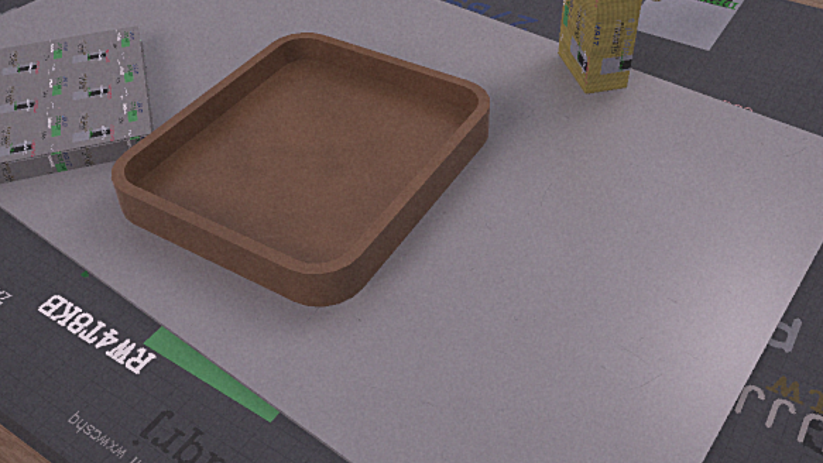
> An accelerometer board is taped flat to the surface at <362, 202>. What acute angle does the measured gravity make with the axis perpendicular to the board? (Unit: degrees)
0 degrees
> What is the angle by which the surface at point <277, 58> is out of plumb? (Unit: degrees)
2 degrees
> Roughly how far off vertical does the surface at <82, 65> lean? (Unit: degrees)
90 degrees
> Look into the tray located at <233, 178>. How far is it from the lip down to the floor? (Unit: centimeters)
2.0 centimeters
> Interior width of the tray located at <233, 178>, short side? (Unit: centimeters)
17.1 centimeters
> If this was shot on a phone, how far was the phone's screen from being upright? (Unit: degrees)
45 degrees
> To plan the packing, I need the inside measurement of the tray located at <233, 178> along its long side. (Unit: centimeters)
19.7 centimeters
